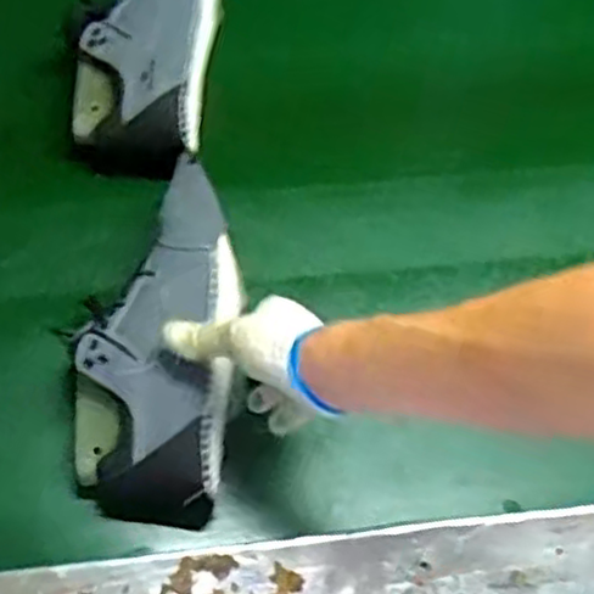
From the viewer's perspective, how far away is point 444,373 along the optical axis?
515 millimetres

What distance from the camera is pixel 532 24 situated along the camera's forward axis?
1.14 metres

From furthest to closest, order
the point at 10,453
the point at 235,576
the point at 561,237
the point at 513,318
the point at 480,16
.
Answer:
the point at 480,16
the point at 561,237
the point at 10,453
the point at 235,576
the point at 513,318

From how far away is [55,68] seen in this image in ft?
3.15

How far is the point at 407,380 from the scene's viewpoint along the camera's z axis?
53.5 centimetres

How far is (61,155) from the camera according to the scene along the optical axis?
90.0 cm

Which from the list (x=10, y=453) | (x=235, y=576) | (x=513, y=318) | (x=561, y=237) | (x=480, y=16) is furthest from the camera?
(x=480, y=16)

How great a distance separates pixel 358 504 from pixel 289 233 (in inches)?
10.96

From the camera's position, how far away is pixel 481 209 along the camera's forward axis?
3.003 feet

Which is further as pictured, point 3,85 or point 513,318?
point 3,85

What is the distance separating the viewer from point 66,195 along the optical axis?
86.8 cm

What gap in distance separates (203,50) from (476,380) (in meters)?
0.50

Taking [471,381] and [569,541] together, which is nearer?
[471,381]

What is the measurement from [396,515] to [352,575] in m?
0.10

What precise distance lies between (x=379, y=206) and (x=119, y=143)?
263 mm

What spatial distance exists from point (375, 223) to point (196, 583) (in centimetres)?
41.7

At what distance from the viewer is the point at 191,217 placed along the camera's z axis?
0.74m

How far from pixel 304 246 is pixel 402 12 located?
16.25 inches

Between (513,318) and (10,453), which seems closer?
(513,318)

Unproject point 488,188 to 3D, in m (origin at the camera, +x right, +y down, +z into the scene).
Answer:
(0.193, -0.107, 0.932)

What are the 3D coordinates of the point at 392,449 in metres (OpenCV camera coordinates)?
(0.083, 0.133, 0.761)

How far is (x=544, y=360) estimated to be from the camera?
18.45 inches

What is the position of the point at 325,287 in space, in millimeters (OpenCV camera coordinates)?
(27, -7, 854)
